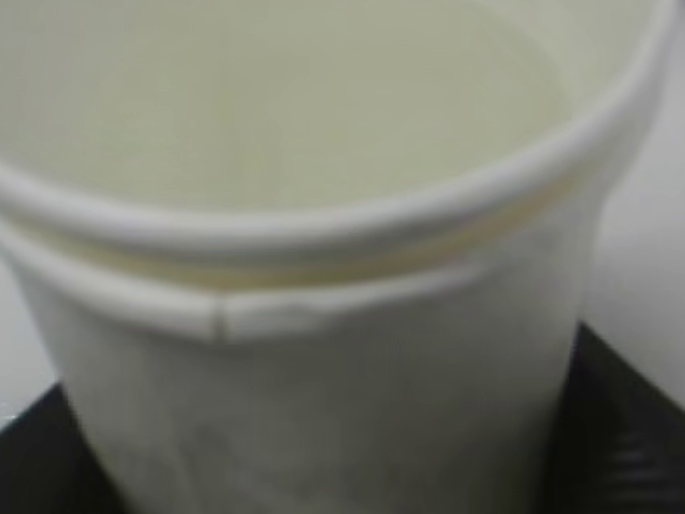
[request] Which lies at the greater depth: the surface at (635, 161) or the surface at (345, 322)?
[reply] the surface at (635, 161)
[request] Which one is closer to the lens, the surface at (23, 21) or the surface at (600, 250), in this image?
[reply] the surface at (23, 21)
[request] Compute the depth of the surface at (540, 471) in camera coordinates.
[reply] 4.2 inches
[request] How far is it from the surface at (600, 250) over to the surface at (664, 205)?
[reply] 0.9 inches
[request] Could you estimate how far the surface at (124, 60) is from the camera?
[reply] 3.7 inches
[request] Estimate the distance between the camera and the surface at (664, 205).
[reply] 8.4 inches
